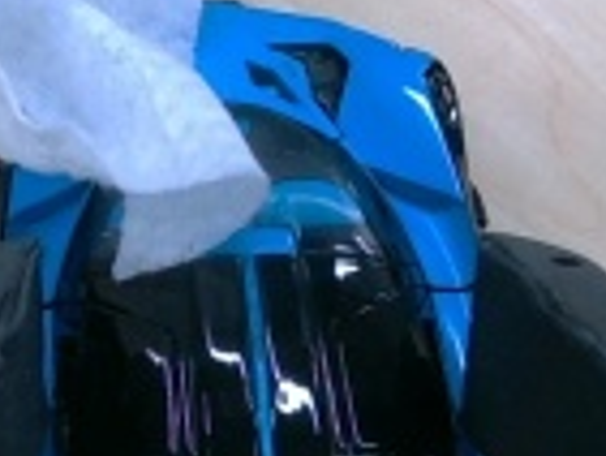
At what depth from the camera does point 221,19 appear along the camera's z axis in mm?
150

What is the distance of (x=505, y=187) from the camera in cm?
15.9

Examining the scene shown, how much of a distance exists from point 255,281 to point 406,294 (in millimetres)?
18

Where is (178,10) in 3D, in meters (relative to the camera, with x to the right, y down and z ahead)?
(-0.018, -0.031, 0.132)

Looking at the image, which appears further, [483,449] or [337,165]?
[337,165]

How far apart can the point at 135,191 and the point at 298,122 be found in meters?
0.046

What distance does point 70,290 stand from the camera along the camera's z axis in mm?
98

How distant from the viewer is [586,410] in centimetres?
7.5

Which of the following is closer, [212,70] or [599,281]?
[599,281]

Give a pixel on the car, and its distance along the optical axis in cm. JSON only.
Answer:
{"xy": [277, 453], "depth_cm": 9.3}

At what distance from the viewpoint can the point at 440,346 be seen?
10.5cm

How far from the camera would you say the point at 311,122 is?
13.4 centimetres

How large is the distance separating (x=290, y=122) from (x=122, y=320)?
1.94 inches

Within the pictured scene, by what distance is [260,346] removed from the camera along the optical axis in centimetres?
9.9

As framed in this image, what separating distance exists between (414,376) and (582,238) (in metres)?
0.072

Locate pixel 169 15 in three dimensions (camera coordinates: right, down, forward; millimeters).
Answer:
(-19, -30, 131)

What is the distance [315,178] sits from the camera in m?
0.125
